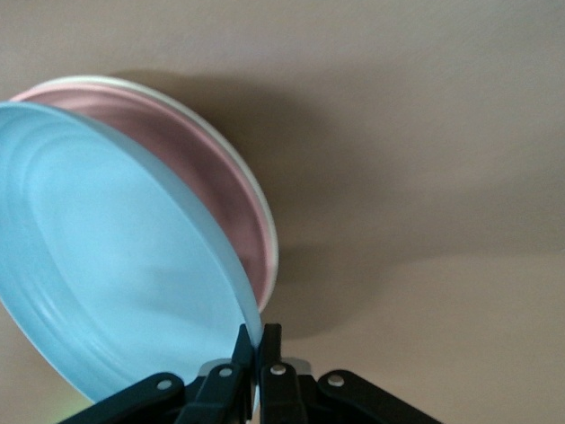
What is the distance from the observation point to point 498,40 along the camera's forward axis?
151 mm

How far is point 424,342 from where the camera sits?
23.9 cm

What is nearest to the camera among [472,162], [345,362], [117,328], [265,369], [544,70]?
[265,369]

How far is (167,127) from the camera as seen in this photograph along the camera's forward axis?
186mm

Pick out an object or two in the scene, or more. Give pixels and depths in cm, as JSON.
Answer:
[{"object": "beige plate", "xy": [271, 235], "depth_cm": 19.2}, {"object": "light blue plate", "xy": [111, 267], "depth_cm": 19.9}, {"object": "pink plate", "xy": [210, 181], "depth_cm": 18.3}]

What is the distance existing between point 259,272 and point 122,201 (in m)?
0.082

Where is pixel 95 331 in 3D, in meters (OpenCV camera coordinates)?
(-0.119, 0.077, 0.220)

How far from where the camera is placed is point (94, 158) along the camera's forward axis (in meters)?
0.163

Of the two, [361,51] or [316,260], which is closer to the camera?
[361,51]

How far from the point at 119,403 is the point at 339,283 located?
0.157 metres

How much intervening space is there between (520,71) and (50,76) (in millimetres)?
251

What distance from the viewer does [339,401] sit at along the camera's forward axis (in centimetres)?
10.0

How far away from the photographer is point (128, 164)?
0.158m

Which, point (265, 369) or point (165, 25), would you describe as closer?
point (265, 369)

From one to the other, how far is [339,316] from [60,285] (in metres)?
0.182

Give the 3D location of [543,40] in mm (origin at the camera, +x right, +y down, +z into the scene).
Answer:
(112, -74, 148)

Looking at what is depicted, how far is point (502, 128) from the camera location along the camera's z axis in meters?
0.165

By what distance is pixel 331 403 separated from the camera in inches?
4.05
